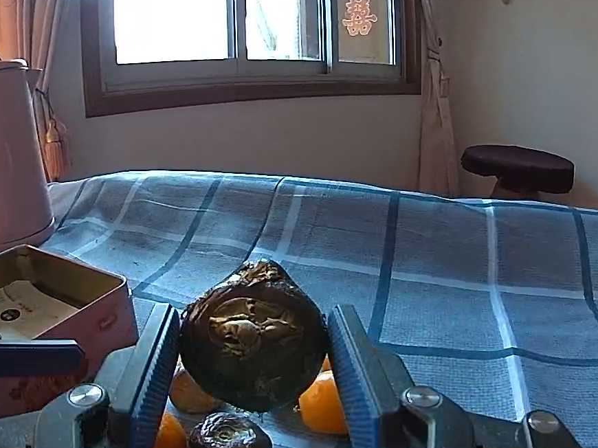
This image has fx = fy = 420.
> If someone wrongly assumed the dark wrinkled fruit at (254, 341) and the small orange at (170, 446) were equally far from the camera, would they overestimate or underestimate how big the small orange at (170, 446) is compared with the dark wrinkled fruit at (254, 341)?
underestimate
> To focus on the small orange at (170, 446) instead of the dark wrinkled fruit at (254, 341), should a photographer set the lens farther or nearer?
farther
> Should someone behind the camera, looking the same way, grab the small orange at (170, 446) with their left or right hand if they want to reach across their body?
right
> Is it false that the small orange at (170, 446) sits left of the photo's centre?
no
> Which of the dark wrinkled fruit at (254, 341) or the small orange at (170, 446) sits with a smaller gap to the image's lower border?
the small orange
